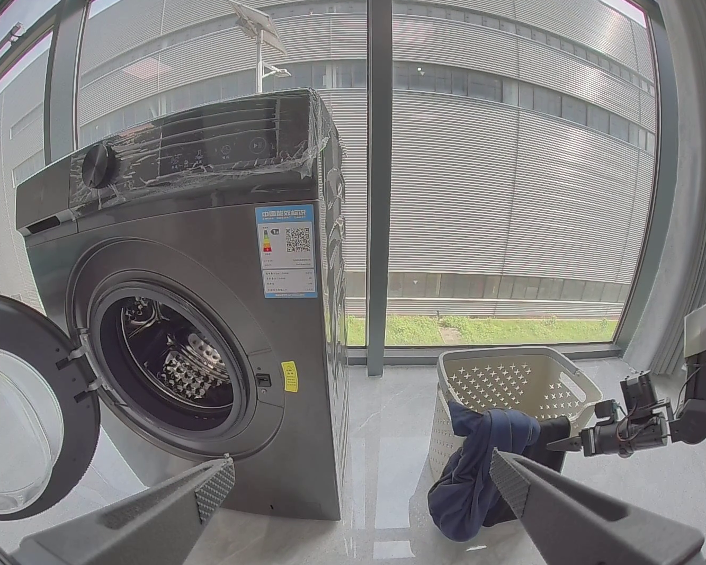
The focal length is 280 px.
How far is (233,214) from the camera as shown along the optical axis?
0.302 meters

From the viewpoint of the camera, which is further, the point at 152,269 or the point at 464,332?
the point at 464,332

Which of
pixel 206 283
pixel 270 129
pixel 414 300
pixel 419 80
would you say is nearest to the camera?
pixel 270 129

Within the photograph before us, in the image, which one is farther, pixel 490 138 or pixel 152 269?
pixel 490 138

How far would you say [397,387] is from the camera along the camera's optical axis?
41.16 inches

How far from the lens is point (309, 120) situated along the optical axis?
0.887 feet

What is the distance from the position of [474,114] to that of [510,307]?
33.30 inches

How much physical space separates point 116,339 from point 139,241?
269 millimetres

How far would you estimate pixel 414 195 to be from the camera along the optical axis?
3.416 ft

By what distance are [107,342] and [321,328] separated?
42.9 centimetres

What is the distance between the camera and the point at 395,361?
1.172m

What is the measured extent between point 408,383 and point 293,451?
73.1 cm

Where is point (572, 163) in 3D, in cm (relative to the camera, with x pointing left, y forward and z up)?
(-93.4, 95.9, 54.7)

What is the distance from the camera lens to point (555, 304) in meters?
1.175

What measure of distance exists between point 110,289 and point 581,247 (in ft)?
5.364

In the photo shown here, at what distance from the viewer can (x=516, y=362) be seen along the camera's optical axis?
676mm

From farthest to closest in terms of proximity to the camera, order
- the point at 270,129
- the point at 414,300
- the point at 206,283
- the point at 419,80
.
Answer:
1. the point at 414,300
2. the point at 419,80
3. the point at 206,283
4. the point at 270,129

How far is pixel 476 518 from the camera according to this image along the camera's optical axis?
388 millimetres

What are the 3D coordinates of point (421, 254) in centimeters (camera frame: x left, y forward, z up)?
(-27.9, 111.7, 11.6)

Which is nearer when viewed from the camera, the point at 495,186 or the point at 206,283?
the point at 206,283

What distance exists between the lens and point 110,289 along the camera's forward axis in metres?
0.349

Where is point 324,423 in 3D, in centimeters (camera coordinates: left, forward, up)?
(4.6, 39.9, -22.3)

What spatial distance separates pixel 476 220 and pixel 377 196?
0.446 meters
